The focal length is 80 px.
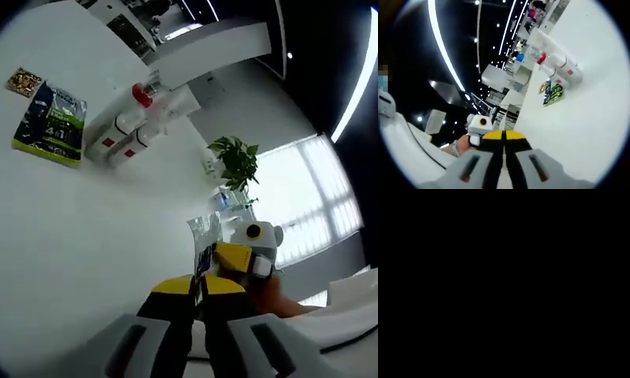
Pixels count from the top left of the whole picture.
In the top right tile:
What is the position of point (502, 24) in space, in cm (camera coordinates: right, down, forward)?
(-13.0, -377.0, 330.9)

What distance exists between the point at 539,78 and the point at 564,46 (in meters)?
0.28

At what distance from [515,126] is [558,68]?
478mm

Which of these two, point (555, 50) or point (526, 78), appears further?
point (526, 78)

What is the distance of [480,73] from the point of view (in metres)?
4.55

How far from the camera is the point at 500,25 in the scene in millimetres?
3301

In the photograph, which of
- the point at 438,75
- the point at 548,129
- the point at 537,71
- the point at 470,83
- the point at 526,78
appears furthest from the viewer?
the point at 470,83

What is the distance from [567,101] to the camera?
0.19 metres

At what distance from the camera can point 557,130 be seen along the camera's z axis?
17.9cm

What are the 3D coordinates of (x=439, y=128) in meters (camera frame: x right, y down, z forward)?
(-2.397, 1.293, 2.080)

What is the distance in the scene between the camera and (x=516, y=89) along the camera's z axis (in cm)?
410.3

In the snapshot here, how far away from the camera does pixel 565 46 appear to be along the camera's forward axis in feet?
0.91

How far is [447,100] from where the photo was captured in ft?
2.94

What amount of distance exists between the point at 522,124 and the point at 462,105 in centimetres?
81.4

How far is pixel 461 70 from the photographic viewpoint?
3.02 m

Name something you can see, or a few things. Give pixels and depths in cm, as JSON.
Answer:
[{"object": "bottles", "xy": [566, 70], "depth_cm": 16.3}, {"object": "sachet", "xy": [553, 94], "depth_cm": 28.4}]

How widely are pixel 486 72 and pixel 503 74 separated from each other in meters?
0.97

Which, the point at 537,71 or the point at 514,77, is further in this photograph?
the point at 514,77
